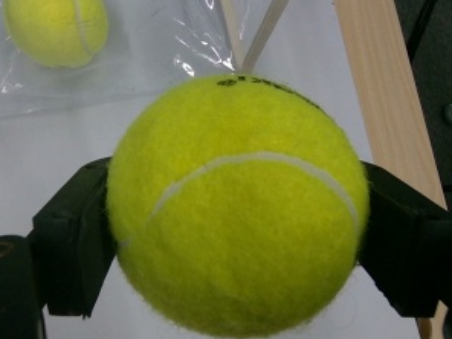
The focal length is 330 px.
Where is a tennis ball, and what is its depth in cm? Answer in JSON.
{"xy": [238, 185], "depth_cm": 6.4}
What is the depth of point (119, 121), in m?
0.271
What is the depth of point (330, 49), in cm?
32.9
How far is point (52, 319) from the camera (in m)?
0.245
